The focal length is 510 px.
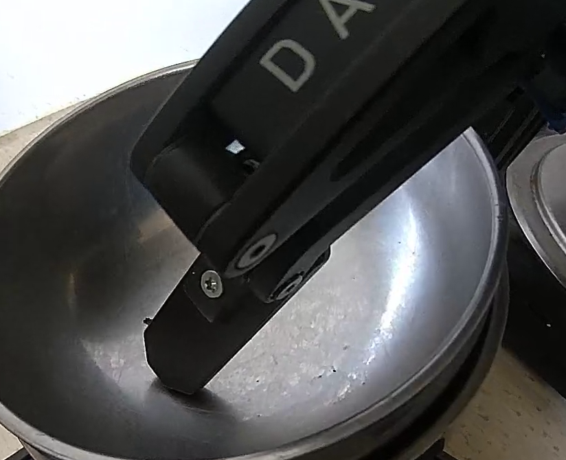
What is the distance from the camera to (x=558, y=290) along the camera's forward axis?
0.19 meters

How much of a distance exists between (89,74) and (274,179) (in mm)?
219

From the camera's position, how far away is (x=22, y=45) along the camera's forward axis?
8.21 inches

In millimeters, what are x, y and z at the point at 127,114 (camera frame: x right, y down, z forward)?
(-44, -35, 140)

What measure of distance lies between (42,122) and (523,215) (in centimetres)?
23.9

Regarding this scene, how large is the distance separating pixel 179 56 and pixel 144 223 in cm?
15.3

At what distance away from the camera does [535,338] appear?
6.85 inches

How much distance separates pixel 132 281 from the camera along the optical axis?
14.5cm

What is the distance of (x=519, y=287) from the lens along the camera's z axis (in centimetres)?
19.4

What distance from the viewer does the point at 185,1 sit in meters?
0.25

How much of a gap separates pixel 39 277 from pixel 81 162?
3.5 centimetres

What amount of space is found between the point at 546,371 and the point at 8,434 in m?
0.20

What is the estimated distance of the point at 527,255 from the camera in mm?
208

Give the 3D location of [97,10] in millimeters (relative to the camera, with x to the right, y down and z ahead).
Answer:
(-89, -113, 225)

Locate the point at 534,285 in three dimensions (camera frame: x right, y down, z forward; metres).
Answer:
(0.107, 0.020, 0.195)

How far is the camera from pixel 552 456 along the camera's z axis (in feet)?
0.46

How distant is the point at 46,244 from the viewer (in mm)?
127

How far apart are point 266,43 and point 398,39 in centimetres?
1.6
